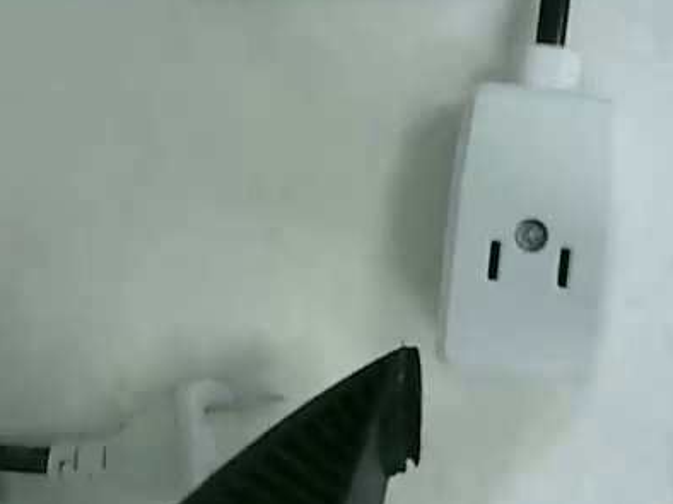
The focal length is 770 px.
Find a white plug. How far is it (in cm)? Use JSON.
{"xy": [526, 231], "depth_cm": 13.5}
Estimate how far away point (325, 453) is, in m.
0.105
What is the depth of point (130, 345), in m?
0.162
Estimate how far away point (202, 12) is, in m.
0.149
